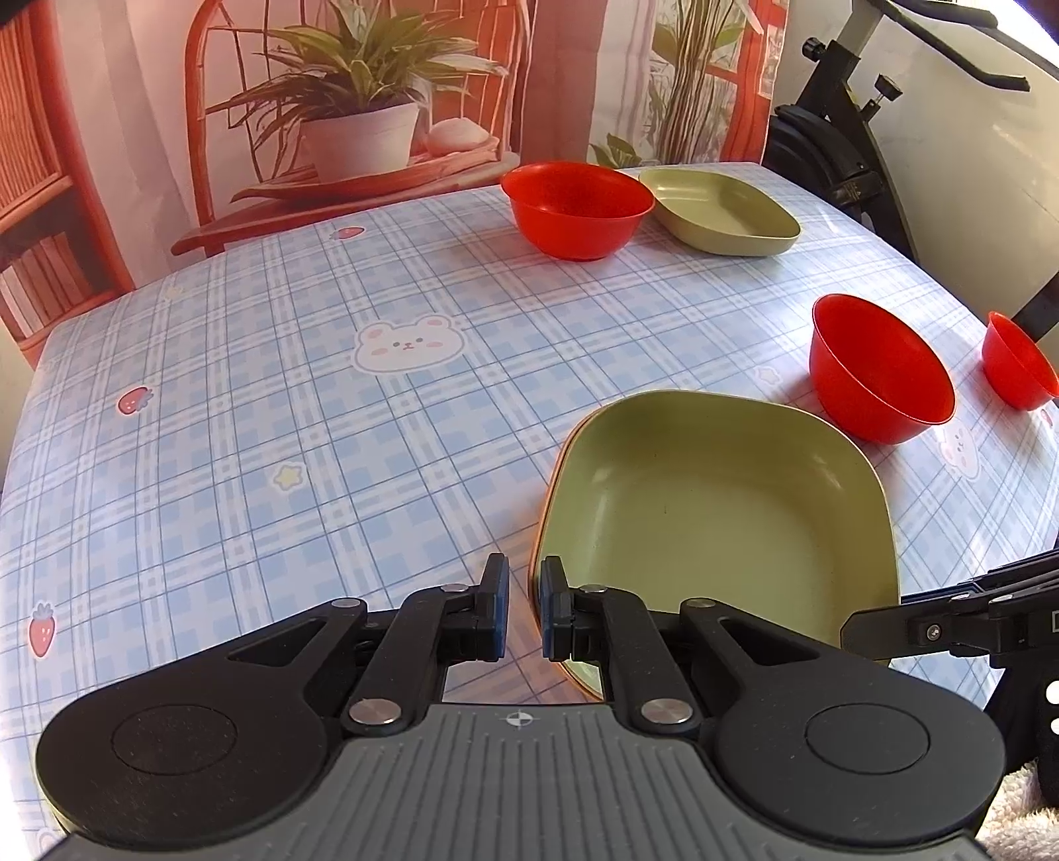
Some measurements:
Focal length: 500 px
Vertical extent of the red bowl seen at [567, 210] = 5 centimeters.
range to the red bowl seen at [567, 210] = 38 centimeters.
